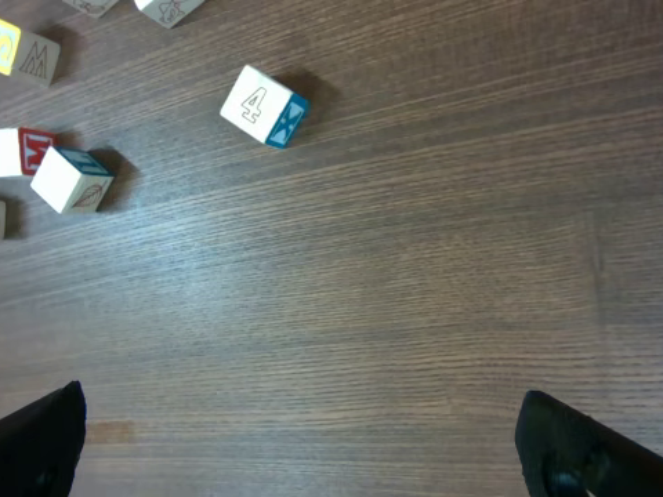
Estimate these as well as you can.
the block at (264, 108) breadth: 3.9 centimeters
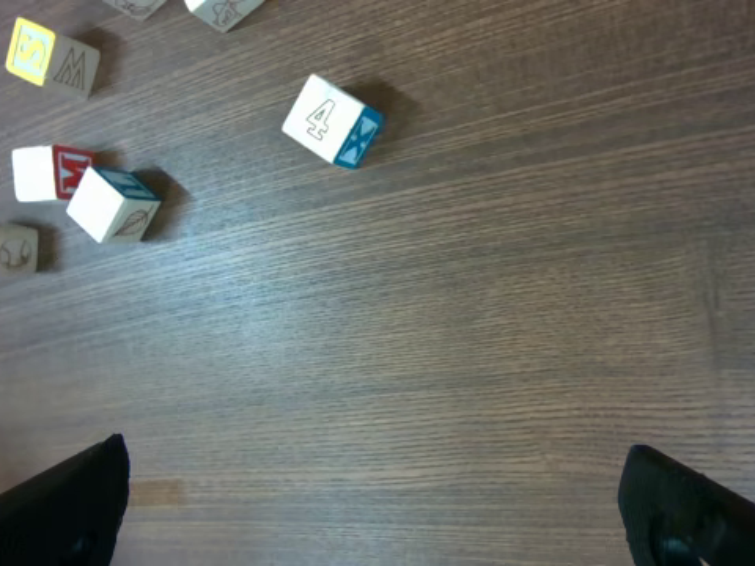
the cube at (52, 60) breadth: 2.8 centimeters
